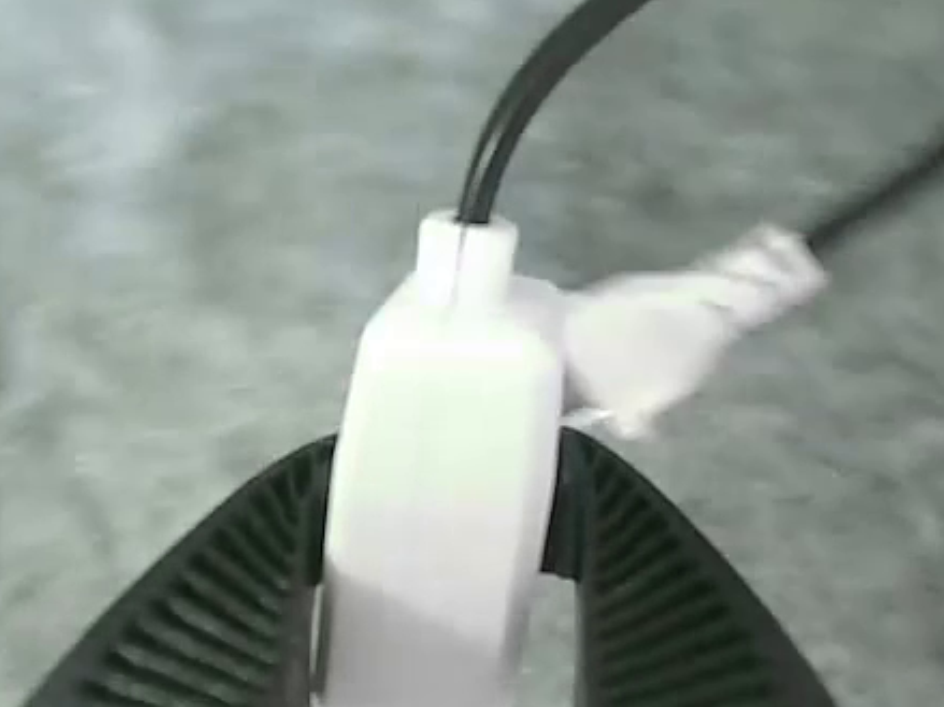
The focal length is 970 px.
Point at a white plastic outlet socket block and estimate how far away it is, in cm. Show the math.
Pixel: (441, 478)
Edge pixels: (332, 479), (547, 513)
Size in the image = √((547 − 332)² + (513 − 479)²) = 218 px
Physical size ≈ 2.5 cm
Depth = focal length × physical size / size in the image = 970 × 2.5 / 218 = 11.1 cm
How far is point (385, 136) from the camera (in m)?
0.16
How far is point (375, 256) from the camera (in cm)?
16.2
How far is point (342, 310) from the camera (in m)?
0.16
